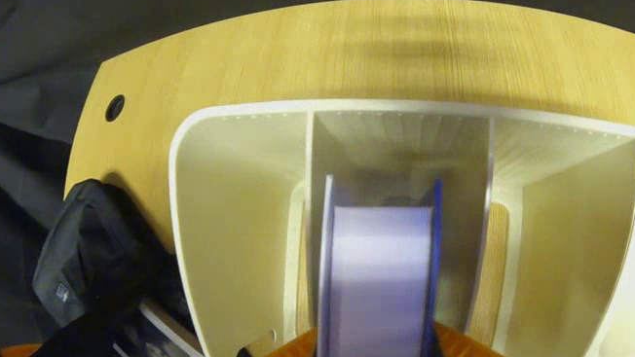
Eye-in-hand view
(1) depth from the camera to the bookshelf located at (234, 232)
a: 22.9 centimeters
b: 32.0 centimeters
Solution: a
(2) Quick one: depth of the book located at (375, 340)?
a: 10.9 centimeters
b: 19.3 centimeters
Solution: a
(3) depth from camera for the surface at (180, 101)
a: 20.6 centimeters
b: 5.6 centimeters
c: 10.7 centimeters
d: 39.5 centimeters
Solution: d
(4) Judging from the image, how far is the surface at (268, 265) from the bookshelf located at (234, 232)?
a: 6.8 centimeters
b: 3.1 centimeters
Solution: a
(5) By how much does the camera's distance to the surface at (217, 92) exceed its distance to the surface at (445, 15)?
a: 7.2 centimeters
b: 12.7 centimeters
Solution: a
